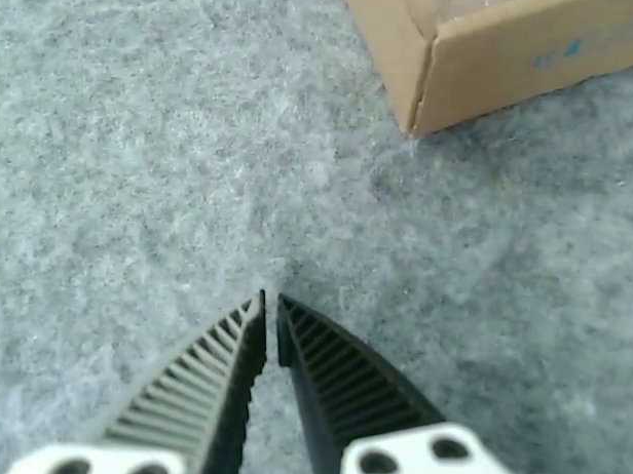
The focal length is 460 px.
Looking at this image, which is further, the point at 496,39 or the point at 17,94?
the point at 17,94

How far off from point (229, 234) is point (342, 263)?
41 millimetres

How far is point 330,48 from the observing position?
180mm

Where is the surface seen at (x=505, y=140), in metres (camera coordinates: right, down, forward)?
(0.066, -0.034, 0.163)

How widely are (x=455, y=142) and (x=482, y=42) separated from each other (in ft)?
0.153

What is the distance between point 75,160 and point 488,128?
0.154 m

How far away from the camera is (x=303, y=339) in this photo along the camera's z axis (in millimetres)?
113

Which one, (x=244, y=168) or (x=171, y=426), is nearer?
(x=171, y=426)

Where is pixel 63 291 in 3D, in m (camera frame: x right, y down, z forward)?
(-0.090, 0.020, 0.165)

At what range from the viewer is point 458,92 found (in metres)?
0.143

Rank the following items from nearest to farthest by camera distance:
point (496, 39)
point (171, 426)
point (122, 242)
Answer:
1. point (171, 426)
2. point (496, 39)
3. point (122, 242)

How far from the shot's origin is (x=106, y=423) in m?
0.083

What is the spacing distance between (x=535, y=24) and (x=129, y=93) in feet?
0.478

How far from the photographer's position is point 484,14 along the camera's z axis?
11.4 cm

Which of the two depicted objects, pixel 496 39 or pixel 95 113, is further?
pixel 95 113

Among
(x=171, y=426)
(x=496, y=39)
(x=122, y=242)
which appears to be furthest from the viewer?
(x=122, y=242)

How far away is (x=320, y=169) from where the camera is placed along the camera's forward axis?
167mm

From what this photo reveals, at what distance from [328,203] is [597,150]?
0.093 metres

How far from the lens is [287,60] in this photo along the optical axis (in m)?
0.181

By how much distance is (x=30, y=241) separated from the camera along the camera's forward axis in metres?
0.172

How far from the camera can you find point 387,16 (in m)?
0.139

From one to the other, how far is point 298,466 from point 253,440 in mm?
16

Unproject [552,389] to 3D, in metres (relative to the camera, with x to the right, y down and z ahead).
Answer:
(0.071, 0.046, 0.139)
